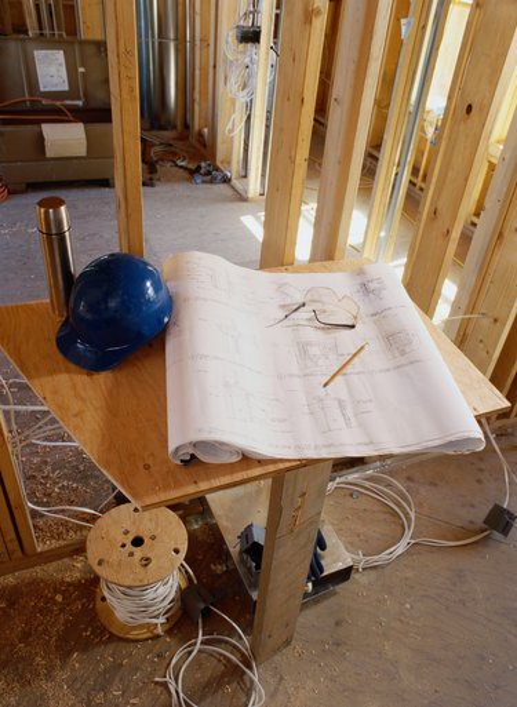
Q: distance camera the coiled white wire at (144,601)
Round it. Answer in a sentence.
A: Along the camera's viewing axis, the coiled white wire at (144,601) is 221 cm out.
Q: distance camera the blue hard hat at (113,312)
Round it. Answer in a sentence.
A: Along the camera's viewing axis, the blue hard hat at (113,312) is 164 cm out.
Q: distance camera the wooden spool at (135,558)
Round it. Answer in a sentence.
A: Along the camera's viewing axis, the wooden spool at (135,558) is 220 cm out.
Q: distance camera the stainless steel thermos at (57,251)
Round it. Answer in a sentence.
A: Along the camera's viewing axis, the stainless steel thermos at (57,251) is 175 cm out.
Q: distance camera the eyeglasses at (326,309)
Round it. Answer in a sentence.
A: Along the camera's viewing axis, the eyeglasses at (326,309) is 188 cm out.
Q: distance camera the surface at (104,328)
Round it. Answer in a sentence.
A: Along the camera's viewing axis, the surface at (104,328) is 165 cm out.
